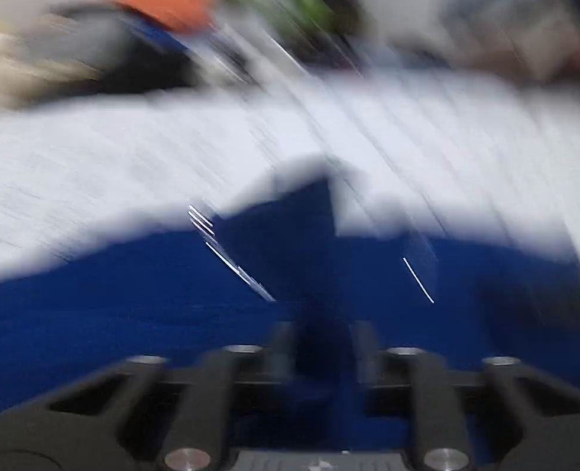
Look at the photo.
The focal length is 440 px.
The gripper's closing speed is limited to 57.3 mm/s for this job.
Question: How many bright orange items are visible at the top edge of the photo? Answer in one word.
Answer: One

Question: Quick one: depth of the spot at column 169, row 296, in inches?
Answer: 10 inches

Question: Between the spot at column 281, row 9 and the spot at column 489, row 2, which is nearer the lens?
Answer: The spot at column 489, row 2

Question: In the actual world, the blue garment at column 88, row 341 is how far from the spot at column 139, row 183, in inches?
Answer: 8 inches

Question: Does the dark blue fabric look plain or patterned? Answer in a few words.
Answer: Plain, solid dark blue

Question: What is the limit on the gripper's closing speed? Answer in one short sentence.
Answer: The gripper's closing speed is limited to 57.3 mm/s.

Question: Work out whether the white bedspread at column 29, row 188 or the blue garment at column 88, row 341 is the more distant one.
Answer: The white bedspread

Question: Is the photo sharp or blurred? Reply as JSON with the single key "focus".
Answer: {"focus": "blurred"}

